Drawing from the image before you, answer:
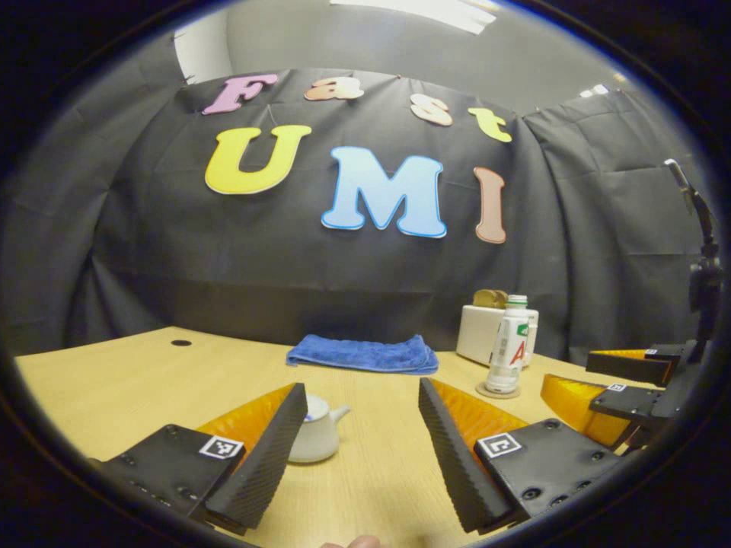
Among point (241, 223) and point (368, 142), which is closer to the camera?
point (241, 223)

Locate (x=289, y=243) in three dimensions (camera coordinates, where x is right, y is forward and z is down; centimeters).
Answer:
(-22.0, 67.7, -10.3)

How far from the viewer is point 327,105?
751 mm

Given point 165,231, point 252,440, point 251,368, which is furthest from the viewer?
point 165,231

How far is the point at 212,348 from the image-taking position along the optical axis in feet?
1.746

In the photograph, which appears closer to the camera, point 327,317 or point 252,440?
point 252,440

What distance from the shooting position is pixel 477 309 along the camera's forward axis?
0.635m

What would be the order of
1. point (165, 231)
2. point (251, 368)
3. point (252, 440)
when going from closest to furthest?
1. point (252, 440)
2. point (251, 368)
3. point (165, 231)

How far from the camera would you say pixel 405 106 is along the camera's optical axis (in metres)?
0.793

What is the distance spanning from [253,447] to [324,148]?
87.1 cm

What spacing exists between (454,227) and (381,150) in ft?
1.279

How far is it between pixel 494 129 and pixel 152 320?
5.608ft

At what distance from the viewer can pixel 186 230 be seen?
0.639 meters

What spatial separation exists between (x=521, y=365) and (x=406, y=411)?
9.65 inches

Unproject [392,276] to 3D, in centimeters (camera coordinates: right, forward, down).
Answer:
(7.9, 70.2, 0.9)

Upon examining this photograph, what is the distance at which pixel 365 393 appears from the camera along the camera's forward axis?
1.315ft

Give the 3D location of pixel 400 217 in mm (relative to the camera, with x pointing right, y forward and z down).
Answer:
(108, 719, -197)

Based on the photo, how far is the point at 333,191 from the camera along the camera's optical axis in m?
0.704

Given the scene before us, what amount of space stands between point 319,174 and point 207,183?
0.401m

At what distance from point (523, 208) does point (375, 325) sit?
77.2 centimetres

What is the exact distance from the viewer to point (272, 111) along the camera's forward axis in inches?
28.38

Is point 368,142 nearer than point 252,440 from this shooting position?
No

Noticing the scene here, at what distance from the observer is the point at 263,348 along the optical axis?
624mm
